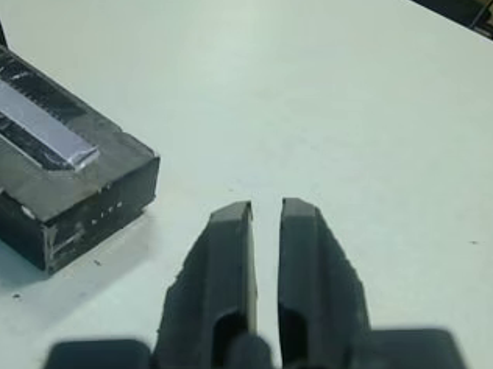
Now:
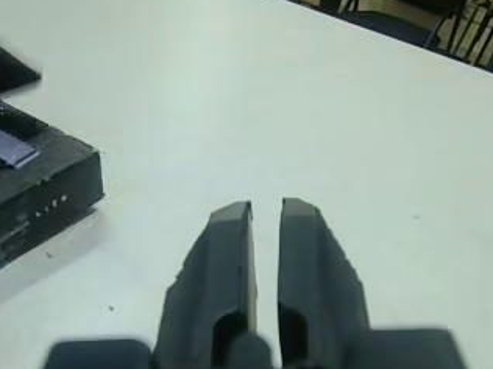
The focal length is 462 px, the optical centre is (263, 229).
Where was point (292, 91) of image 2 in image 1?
[349, 79]
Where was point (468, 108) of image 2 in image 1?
out of view
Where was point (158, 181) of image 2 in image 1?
[210, 181]
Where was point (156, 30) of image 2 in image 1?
out of view
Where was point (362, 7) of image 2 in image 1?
out of view
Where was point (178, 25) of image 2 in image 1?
out of view
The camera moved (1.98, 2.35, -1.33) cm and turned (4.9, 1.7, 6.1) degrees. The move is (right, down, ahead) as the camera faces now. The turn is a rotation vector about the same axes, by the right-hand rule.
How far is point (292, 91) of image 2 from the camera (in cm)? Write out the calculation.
Same point in image 1: (349, 79)
Lens distortion: small
Without the rotation = (349, 79) rotated by (-4.9, -1.7, -6.1) degrees = (319, 115)
Shift in x = 319 - 292 = 27 px
Pixels from centre = 319 - 263 = 56 px
Depth = (focal length × move right - pixels from centre × move ahead) / shift = (462 × 1.98 - 56 × (-1.33)) / 27 = (914.76 - (-74.48)) / 27 = 989.24 / 27 = 36.6 cm
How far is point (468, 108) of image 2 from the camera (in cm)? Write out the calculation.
Same point in image 1: out of view, so can't triangulate
Estimated depth ≈ 43.8 cm
